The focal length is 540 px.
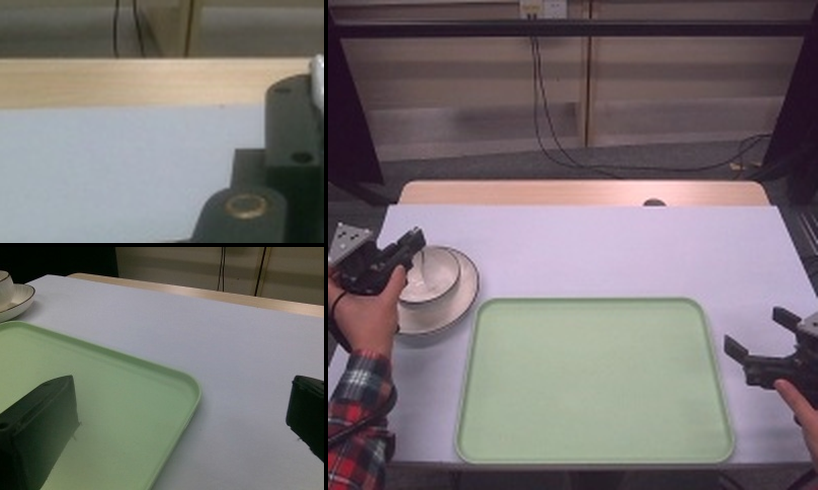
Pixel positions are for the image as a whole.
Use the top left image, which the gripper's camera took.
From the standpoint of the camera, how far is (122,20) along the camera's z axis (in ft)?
5.35

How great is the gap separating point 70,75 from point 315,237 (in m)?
0.36

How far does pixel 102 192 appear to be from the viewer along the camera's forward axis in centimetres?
28.8

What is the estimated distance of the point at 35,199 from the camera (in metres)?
0.28

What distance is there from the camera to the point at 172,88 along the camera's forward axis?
413 millimetres

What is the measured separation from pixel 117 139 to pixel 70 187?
0.149 ft

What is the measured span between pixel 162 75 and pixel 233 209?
1.181 ft

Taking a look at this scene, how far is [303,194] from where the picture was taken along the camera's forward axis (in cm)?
7.7

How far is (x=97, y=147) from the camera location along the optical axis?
31.8 cm

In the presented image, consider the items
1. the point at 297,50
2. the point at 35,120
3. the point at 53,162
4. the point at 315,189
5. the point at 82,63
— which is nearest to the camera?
the point at 315,189

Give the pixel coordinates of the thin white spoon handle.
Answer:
(320, 70)

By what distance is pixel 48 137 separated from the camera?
322 millimetres

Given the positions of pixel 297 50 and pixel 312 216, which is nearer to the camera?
pixel 312 216

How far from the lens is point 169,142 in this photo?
32.5cm

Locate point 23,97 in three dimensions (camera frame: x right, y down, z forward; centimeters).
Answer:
(-9.1, -1.7, 39.1)

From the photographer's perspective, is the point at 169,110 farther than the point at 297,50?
No

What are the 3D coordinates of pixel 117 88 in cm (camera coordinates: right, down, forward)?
(-3.1, -2.5, 40.8)

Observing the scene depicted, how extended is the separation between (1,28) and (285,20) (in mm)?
886
